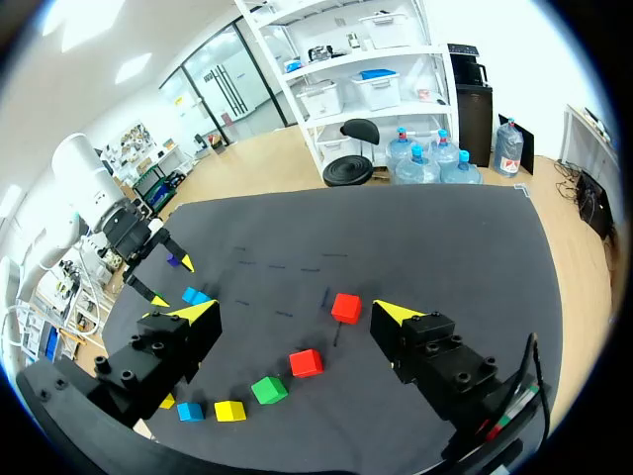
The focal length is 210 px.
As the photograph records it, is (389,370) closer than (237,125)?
Yes

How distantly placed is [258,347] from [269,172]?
7.769 feet

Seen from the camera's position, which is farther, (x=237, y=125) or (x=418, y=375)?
(x=237, y=125)

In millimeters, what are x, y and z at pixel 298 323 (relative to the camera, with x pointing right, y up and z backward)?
(-7, -136, -286)

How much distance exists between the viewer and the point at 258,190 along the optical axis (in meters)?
2.249

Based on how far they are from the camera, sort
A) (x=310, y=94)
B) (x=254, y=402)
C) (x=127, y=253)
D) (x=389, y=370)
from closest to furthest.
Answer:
(x=389, y=370) → (x=254, y=402) → (x=127, y=253) → (x=310, y=94)

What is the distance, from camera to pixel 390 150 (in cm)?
115.7

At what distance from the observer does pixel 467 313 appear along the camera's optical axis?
0.193 metres

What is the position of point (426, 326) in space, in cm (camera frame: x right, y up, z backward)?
(4.8, -3.7, -6.4)

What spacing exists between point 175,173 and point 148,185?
655mm

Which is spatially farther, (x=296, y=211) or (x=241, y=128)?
(x=241, y=128)

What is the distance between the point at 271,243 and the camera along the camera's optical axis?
0.424 meters

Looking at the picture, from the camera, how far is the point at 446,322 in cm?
6.3

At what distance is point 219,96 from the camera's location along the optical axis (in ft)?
11.369

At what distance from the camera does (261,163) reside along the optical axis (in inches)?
107.01

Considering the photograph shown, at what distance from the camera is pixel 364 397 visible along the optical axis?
0.593 feet

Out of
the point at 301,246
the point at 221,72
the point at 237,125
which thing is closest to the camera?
the point at 301,246

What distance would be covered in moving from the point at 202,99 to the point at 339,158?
406.6cm

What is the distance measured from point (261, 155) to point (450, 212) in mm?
2976

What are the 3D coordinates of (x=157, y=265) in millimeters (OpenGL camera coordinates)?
(-478, -116, -560)

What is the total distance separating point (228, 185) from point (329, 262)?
2630mm

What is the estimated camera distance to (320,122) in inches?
56.51

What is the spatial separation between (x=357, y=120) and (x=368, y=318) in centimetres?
121.0
